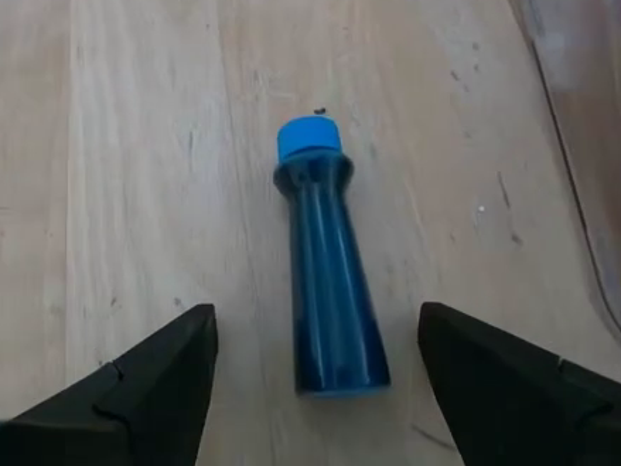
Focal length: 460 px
Work out how far the spot at (60,272) is from the camera's viewpoint.
0.109 metres
Compute the depth of the spot at (406,173) in camera coordinates.
0.126 metres
distance camera the spot at (443,346)
0.095 metres
